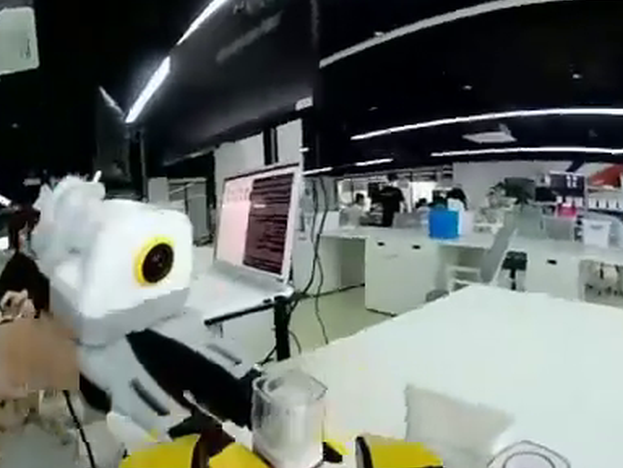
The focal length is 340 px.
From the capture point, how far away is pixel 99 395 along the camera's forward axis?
5.11 inches

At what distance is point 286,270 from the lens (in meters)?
0.615

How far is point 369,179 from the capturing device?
17.394 feet

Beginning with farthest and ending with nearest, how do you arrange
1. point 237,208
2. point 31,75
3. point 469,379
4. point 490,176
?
1. point 490,176
2. point 31,75
3. point 237,208
4. point 469,379

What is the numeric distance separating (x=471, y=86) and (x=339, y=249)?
2.569 m

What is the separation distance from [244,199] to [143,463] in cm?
72.2

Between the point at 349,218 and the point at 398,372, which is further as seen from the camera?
the point at 349,218

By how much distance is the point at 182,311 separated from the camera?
0.197m

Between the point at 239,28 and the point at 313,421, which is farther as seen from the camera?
the point at 239,28

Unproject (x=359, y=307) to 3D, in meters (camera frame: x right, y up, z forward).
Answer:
(0.486, -0.732, 3.364)

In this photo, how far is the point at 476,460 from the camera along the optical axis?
0.123 meters

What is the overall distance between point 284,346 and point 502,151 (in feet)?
17.128

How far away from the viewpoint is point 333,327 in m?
2.823

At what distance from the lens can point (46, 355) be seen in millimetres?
148

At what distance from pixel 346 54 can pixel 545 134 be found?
131.35 inches

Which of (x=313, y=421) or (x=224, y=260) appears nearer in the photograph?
(x=313, y=421)

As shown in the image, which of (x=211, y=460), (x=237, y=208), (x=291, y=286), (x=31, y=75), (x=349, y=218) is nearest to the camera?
(x=211, y=460)

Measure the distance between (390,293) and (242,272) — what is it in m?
2.415

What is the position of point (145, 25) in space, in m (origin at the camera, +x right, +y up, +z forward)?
(-1.200, 1.665, 2.049)

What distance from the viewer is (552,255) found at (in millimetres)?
1899

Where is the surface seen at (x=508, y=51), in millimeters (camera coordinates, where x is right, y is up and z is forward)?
(1927, 1854, 2593)

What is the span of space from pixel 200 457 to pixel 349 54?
11.835 feet

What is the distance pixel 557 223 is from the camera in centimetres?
331.8
